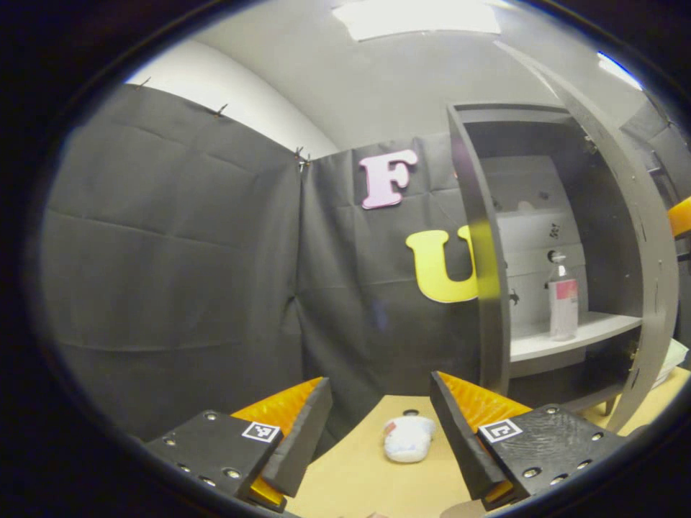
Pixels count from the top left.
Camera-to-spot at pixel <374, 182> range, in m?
1.073m from the camera.

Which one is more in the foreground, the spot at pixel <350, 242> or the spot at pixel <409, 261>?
Closer: the spot at pixel <409, 261>

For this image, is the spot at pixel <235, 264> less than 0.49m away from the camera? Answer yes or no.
no

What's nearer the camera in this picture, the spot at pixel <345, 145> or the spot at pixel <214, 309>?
I'd say the spot at pixel <214, 309>.

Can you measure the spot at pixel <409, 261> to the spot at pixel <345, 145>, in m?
The distance is about 2.518m.

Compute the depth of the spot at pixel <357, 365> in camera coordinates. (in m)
0.910m or so.

